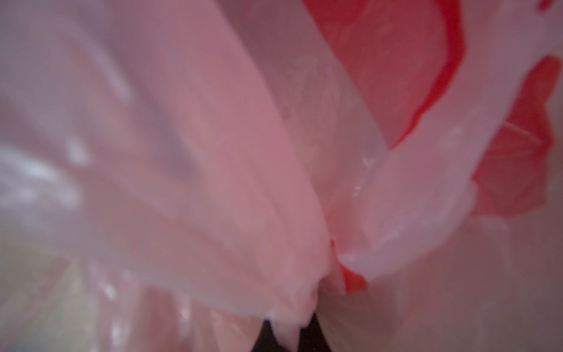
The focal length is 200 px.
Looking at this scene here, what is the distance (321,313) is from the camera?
96mm

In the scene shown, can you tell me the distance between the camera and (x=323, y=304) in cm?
9.7

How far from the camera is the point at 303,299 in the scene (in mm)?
83

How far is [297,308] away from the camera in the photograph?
2.95 inches

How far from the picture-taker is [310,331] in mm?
62
